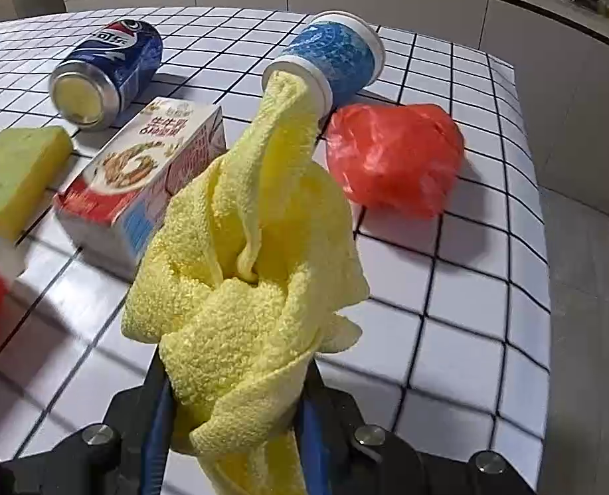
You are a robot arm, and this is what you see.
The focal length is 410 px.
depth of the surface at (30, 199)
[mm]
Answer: 201 mm
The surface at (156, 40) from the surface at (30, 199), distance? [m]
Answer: 0.165 m
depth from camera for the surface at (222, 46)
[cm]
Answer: 35.9 cm
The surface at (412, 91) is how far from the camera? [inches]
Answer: 12.2 in
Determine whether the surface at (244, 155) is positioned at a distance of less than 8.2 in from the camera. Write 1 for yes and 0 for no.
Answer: 1
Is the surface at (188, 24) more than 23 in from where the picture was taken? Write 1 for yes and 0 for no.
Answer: 0
